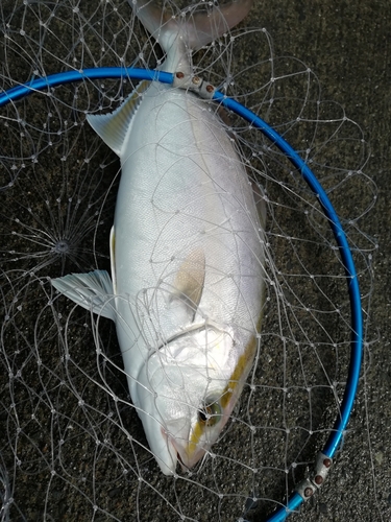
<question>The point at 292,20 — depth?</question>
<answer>Approximately 984 millimeters.</answer>
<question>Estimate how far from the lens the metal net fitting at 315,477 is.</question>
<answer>Approximately 828 millimeters.</answer>
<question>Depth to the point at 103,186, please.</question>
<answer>Approximately 896 millimeters.</answer>
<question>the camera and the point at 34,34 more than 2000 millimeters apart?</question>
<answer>No.</answer>
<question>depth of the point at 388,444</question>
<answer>Approximately 925 millimeters.</answer>
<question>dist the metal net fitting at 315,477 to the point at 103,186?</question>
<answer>Approximately 391 millimeters.</answer>
